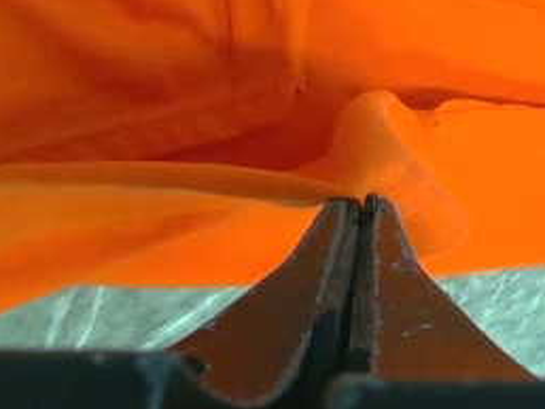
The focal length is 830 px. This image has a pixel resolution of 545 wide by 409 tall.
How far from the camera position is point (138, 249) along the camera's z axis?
318 millimetres

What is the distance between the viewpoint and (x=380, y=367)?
0.113 feet

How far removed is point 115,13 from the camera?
0.979ft

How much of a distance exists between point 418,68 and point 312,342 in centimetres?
30.2

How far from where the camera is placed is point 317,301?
0.10 metres

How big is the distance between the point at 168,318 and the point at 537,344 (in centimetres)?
23.8

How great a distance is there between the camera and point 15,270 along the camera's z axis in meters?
0.30

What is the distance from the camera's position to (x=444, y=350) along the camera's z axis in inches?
3.20

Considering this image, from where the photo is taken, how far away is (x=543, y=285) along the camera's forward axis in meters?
0.47

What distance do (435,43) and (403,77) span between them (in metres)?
0.02

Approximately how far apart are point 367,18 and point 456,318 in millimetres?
276

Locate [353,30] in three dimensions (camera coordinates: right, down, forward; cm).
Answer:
(3.4, -7.4, 34.7)

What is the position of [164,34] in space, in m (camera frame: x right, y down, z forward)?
(-0.039, -0.063, 0.309)

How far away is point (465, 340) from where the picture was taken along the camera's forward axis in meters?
0.08

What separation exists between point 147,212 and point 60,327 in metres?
0.07

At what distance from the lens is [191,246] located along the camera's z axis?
328 millimetres

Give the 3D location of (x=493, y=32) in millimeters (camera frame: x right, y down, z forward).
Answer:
(106, -82, 383)
